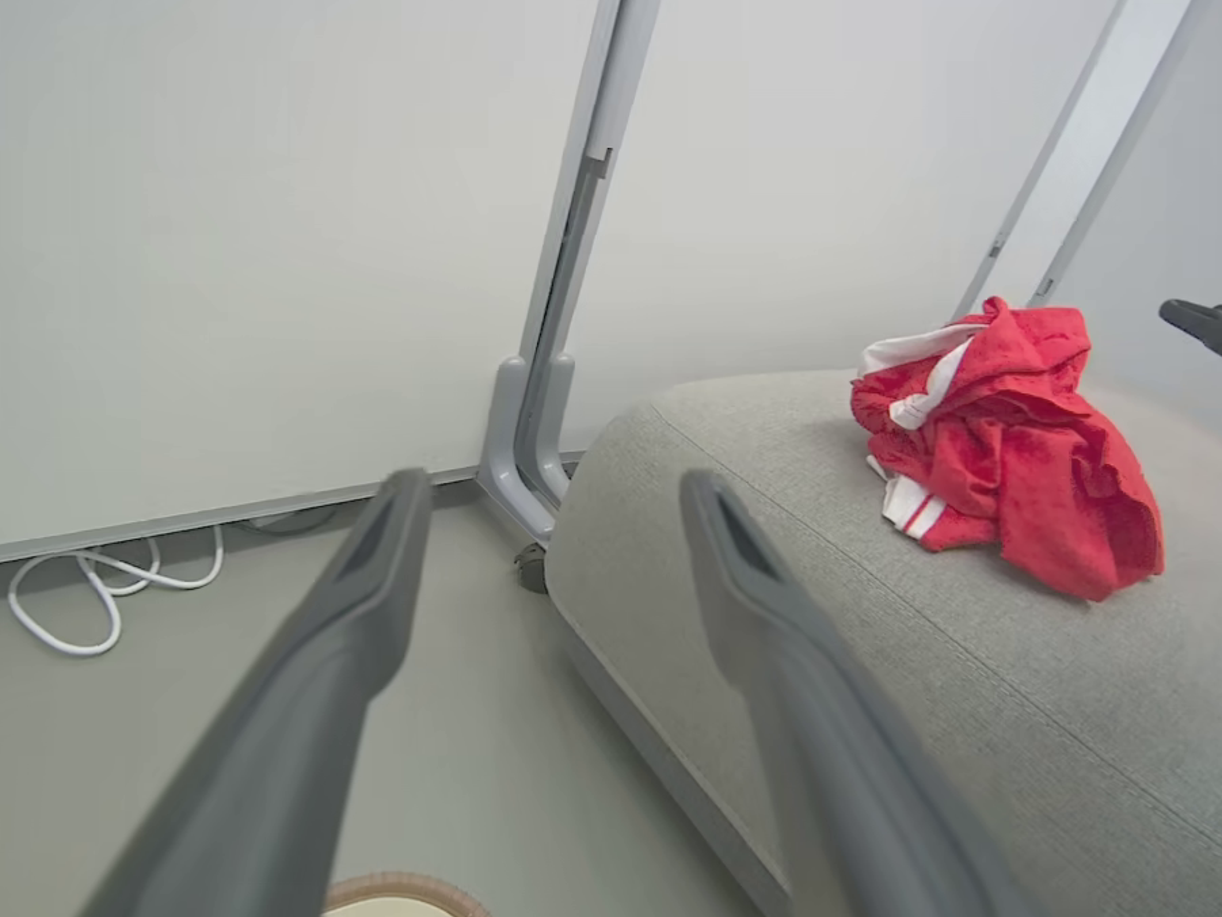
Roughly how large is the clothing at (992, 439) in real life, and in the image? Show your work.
Real span ≈ 17.9 cm
Opposite edges: (948, 325), (1050, 587)
Span in pixels = sqrt((1050 - 948)^2 + (587 - 325)^2) = 281 px
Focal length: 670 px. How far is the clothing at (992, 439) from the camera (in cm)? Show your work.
Distance = focal length * real span / span in pixels = 670 * 17.9 / 281 = 42.7 cm
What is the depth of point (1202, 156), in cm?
107.9
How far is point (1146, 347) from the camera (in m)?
1.182
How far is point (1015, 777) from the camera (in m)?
0.339
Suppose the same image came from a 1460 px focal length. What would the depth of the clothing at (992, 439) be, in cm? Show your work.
Distance = focal length * real span / span in pixels = 1460 * 17.9 / 281 = 93.0 cm
